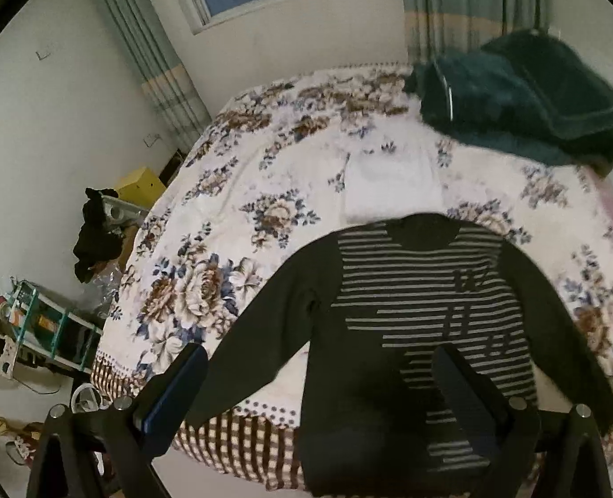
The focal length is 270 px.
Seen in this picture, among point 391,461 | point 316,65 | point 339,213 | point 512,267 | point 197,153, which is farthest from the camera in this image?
point 316,65

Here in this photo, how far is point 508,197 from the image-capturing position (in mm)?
582

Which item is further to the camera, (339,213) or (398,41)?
(398,41)

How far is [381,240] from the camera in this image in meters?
0.602

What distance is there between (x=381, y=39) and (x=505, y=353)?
1.610 m

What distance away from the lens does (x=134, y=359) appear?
1.924 feet

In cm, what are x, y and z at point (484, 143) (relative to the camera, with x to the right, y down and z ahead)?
(55.4, -34.1, 67.6)

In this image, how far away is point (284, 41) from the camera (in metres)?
1.290

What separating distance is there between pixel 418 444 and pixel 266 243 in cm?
56.3

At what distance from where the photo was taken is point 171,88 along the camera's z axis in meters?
1.482

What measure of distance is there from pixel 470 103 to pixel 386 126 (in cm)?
30.1

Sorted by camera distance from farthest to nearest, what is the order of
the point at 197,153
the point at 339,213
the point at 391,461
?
the point at 197,153
the point at 339,213
the point at 391,461

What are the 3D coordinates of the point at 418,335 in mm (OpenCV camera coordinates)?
(211, 161, 465)

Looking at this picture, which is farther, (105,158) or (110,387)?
(105,158)

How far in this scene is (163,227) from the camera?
0.859 m

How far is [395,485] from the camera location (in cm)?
32.1

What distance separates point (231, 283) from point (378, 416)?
442 millimetres

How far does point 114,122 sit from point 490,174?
2.091m

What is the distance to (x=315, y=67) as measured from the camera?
1.415 m

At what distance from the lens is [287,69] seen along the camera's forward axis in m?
1.449

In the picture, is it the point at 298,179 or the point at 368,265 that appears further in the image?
the point at 298,179

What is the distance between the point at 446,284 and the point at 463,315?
7.7cm

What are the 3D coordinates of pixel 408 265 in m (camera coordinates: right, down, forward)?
(0.218, 0.033, 0.553)
